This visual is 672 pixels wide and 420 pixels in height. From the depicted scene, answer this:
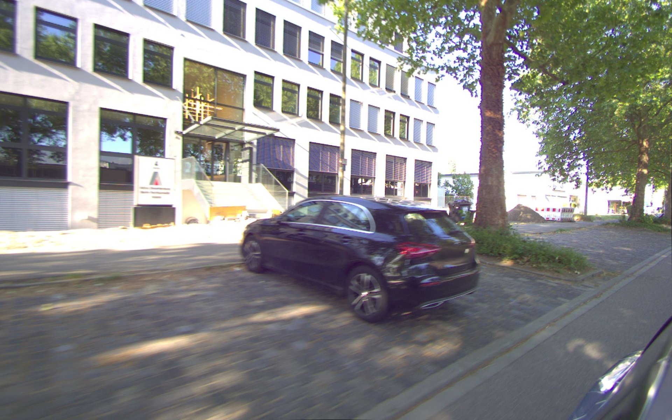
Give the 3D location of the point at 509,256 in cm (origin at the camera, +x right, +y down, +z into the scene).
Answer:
(395, 109, 772)

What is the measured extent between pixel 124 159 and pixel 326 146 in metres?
11.4

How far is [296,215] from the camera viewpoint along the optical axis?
543cm

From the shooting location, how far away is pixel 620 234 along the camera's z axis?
56.3 feet

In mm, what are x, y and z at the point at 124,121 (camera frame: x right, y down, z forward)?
(-8988, -3524, 15073)

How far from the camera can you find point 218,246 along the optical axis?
7.76 metres

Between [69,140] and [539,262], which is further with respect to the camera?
[69,140]

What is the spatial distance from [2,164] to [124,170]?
12.6 ft

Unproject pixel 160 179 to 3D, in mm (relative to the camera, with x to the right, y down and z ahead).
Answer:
(-5959, -904, 12099)

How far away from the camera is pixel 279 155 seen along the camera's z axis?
20090 millimetres

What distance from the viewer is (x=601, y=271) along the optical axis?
7534mm

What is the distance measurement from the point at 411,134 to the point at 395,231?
25307mm

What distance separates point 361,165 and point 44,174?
686 inches

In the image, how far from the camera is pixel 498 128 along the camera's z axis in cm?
872

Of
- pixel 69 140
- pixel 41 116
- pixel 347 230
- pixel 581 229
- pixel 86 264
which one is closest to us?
pixel 347 230

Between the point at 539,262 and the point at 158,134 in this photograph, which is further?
the point at 158,134

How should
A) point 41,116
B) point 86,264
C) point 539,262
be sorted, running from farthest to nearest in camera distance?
1. point 41,116
2. point 539,262
3. point 86,264

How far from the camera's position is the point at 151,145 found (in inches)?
785

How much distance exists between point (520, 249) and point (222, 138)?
575 inches

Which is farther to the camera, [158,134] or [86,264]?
[158,134]

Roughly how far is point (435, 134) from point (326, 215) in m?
27.6

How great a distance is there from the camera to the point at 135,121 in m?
17.0

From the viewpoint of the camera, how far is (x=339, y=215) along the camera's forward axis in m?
4.78
